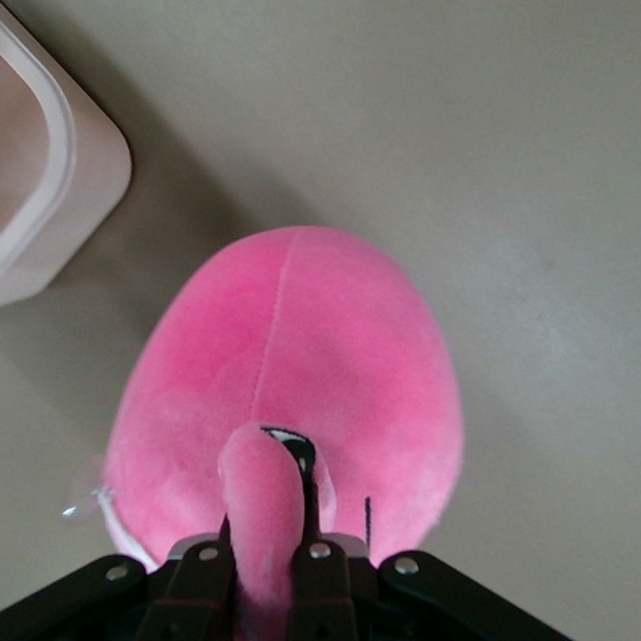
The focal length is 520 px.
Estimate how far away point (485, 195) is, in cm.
41.2
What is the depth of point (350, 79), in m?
0.414
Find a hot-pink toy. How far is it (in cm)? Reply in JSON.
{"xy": [299, 333], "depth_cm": 18.0}
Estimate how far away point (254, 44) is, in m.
0.421
